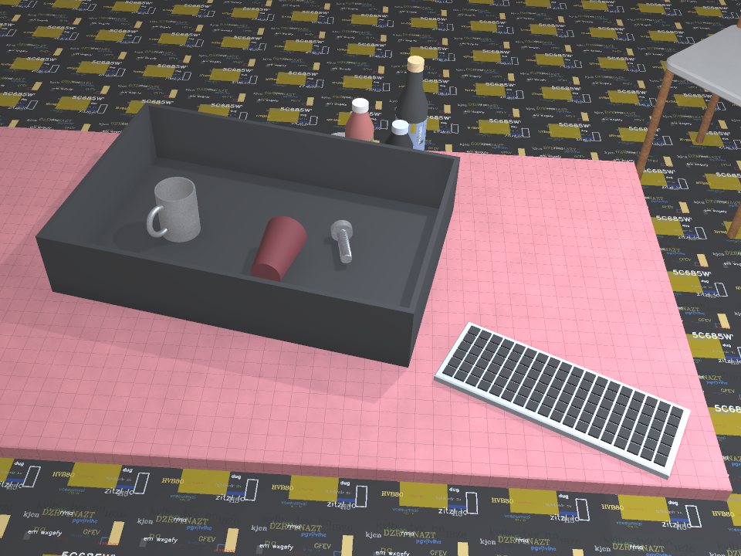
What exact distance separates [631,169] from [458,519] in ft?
2.92

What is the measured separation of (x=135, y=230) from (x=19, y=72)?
2186 millimetres

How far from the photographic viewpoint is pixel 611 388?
1.27 metres

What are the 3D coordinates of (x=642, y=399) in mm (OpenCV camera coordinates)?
(403, 180, 1262)

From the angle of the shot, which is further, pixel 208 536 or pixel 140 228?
pixel 208 536

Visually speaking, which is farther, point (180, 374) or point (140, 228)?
point (140, 228)

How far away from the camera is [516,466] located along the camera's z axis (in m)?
1.19

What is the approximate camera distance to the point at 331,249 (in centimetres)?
149.8

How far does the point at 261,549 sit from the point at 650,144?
6.064 feet

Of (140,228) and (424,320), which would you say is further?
(140,228)

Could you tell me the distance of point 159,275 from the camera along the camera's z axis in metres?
1.31

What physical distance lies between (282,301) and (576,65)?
2.63 meters

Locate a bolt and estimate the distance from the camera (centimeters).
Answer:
[343,238], 147.8 centimeters

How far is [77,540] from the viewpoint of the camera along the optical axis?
192.2 cm

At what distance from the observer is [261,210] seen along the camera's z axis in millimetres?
1568

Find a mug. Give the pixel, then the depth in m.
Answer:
[175, 213], 1.452 m

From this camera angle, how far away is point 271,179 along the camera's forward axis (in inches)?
64.41

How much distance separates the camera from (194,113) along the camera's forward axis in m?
1.58

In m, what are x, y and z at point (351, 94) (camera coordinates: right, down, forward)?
(-0.073, -0.712, 3.311)
